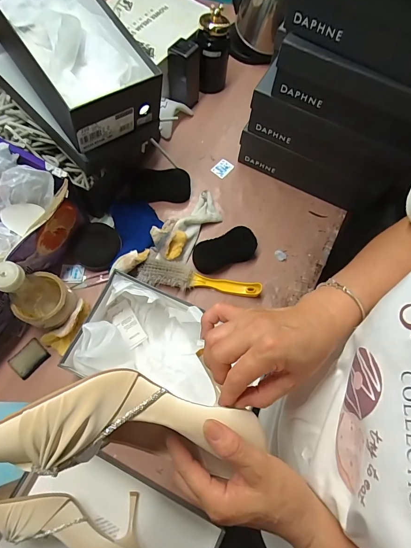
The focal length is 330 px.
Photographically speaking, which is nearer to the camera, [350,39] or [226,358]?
[226,358]

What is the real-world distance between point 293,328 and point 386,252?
0.484 feet

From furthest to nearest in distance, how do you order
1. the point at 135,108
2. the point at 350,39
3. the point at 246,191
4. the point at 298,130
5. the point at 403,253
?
1. the point at 246,191
2. the point at 298,130
3. the point at 135,108
4. the point at 350,39
5. the point at 403,253

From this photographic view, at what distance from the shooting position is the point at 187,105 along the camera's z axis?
77.5 cm

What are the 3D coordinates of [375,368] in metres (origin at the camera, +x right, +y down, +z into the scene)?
(0.128, 0.071, 0.248)

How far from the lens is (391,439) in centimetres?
22.2

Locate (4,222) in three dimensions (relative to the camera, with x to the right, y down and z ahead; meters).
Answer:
(-0.344, -0.086, 0.551)

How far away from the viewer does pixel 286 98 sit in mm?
563

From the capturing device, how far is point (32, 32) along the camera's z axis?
21.16 inches

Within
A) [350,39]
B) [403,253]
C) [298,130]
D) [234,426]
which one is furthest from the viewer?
[298,130]

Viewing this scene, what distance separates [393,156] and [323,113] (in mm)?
138

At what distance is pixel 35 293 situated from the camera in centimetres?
50.4

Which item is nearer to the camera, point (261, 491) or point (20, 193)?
point (261, 491)

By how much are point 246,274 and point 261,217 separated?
0.136 m

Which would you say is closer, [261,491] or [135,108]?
[261,491]

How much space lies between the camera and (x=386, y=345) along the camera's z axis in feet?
0.808

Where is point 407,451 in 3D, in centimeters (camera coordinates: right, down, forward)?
(13.0, 11.5, 21.2)

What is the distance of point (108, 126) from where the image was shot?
0.512m

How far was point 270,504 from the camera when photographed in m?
0.256

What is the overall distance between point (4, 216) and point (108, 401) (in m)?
0.444

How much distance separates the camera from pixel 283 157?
0.669m

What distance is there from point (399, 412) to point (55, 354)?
0.532 metres

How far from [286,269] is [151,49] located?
0.544m
